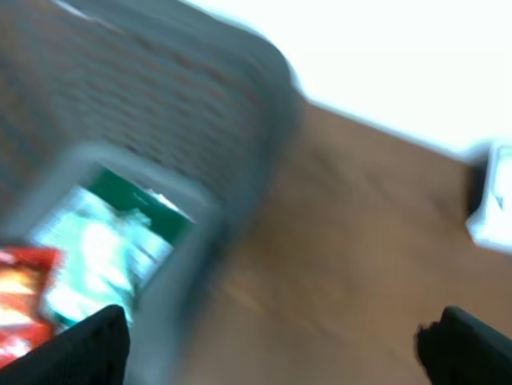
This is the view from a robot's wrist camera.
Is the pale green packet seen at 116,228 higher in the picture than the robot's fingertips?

Yes.

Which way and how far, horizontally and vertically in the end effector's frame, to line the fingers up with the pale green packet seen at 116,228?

You'd move 0.185 metres to the left and 0.158 metres down.

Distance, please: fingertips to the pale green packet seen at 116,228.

It measures 0.389 metres.

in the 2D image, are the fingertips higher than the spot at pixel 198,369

Yes.

